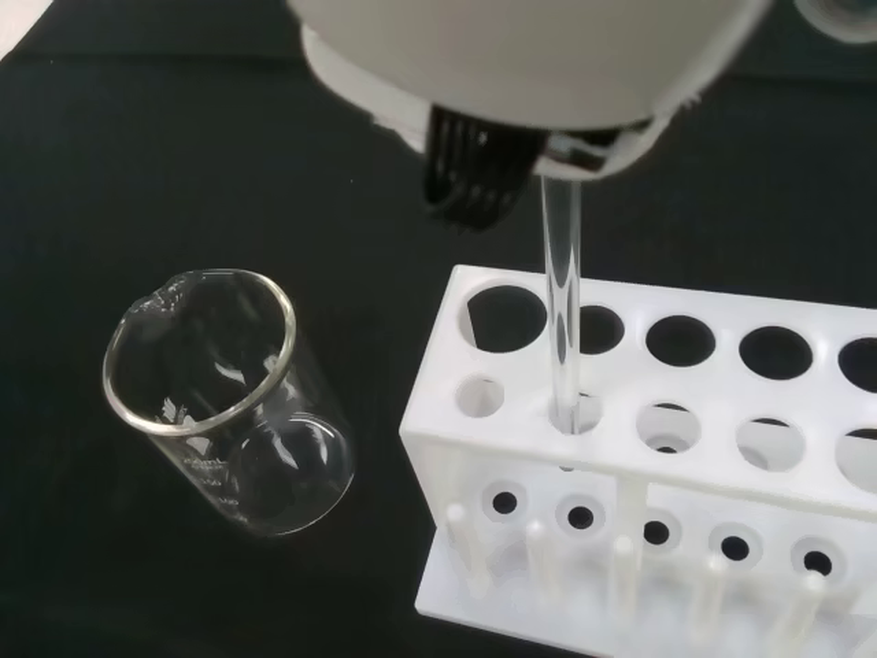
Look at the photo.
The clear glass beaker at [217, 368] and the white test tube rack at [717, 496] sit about 20.3 centimetres from each other.
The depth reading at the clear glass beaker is 33.7 centimetres.
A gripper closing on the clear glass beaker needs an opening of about 6.6 centimetres.
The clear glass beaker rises 9.8 centimetres from the table.
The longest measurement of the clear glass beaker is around 11.3 centimetres.
